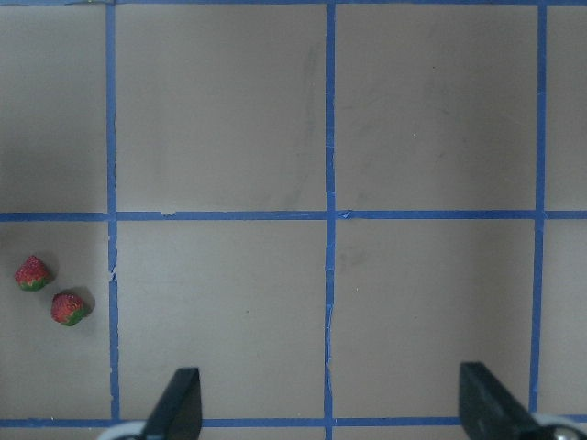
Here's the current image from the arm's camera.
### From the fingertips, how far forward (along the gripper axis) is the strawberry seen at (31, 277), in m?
0.283 metres

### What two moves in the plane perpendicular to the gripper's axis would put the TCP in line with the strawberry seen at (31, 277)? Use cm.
left 29.3 centimetres, down 3.1 centimetres

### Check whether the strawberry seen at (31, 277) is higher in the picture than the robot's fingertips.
yes

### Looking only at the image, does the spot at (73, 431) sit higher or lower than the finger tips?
lower

